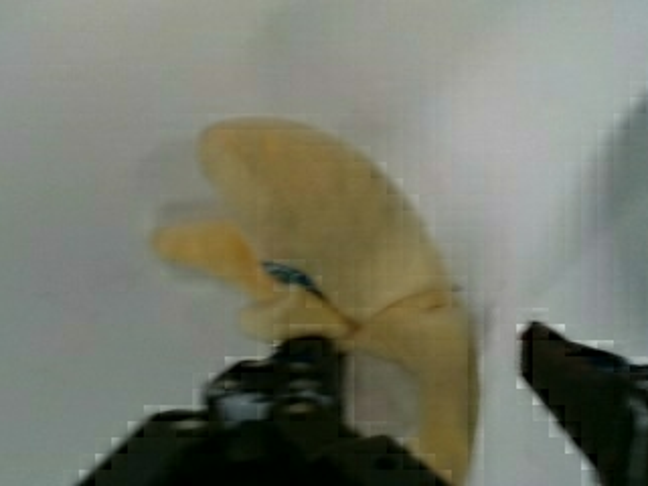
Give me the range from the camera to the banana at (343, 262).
0.172 m.
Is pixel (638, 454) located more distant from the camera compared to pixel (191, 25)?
No.
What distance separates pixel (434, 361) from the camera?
0.171 m.
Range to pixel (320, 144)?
0.174 m.
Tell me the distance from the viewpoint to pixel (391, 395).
0.172 m.
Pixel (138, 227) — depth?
0.176 m.
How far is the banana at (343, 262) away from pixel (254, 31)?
0.069 m.
